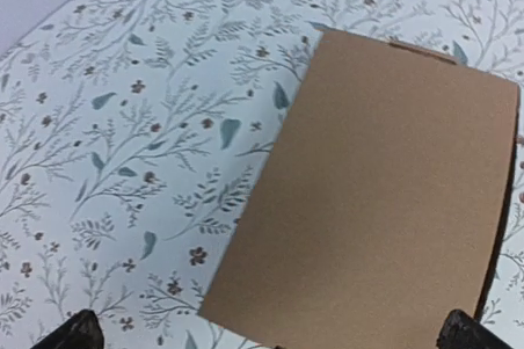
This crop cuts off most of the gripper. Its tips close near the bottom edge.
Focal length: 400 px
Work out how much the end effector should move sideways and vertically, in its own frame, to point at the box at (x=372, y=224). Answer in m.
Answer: The gripper should go 0.069 m right and 0.078 m down.
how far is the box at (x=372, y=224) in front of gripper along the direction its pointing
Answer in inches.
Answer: It's 5.9 in.
